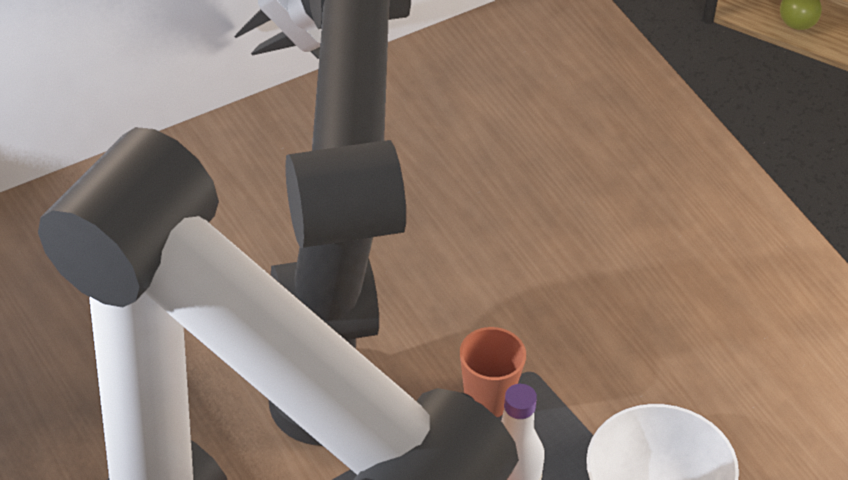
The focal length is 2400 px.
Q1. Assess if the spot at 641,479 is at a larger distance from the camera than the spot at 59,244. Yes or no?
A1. Yes.

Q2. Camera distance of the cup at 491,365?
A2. 2.56 meters.

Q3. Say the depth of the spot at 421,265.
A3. 2.69 meters.

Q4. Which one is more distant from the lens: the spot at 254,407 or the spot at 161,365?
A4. The spot at 254,407.

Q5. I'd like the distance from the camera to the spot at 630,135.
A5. 2.83 meters.

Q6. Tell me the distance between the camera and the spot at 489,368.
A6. 2.57 meters.

